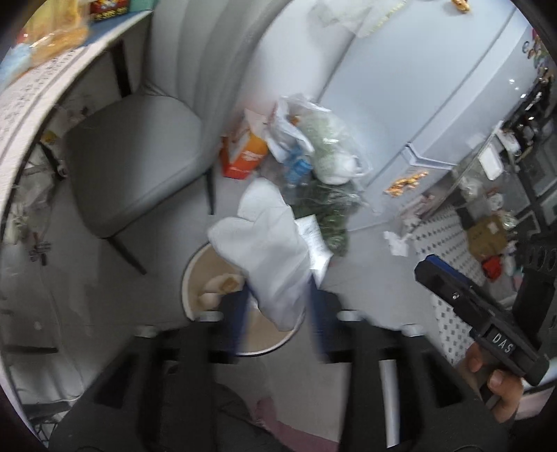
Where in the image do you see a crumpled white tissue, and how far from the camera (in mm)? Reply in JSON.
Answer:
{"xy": [267, 250], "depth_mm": 99}

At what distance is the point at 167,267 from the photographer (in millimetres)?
728

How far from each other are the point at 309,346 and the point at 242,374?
294 millimetres

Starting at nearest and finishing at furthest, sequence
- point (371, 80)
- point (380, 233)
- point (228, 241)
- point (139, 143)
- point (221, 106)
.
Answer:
point (228, 241), point (221, 106), point (139, 143), point (371, 80), point (380, 233)

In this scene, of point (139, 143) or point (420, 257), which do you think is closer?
point (139, 143)

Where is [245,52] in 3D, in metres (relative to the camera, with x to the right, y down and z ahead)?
(-0.054, -0.283, 0.270)

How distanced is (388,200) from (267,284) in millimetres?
845

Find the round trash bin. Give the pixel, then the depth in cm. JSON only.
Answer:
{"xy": [188, 278], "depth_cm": 35.3}

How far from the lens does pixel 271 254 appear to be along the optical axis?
9.9 cm

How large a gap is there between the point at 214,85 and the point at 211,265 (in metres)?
0.38

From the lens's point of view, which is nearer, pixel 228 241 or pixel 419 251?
pixel 228 241

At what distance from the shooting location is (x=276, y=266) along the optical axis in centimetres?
9.8

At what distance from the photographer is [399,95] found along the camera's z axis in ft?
1.68

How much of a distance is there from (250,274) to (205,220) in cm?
81.3

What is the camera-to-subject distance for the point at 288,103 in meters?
0.78

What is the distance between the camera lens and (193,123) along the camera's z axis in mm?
499

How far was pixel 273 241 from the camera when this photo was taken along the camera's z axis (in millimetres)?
99

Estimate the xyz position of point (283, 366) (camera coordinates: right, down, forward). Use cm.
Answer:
(2.1, 56.1, 70.1)

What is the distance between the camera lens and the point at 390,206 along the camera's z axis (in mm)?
872
